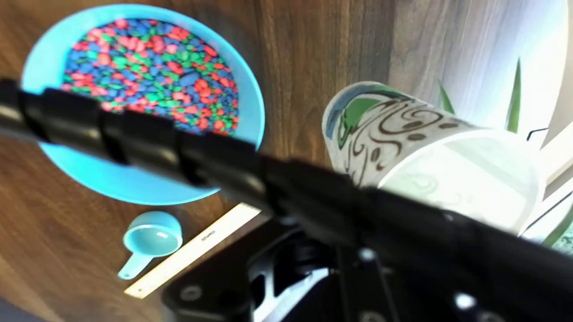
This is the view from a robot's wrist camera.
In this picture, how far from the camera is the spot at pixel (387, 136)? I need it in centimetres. Approximately 14.3 cm
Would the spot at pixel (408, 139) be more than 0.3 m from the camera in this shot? No
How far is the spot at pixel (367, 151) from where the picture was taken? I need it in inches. Approximately 5.8 in
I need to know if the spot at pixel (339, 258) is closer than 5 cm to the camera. No
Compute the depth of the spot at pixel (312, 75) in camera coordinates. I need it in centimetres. Approximately 34.0 cm
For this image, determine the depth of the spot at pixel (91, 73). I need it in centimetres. Approximately 25.6 cm
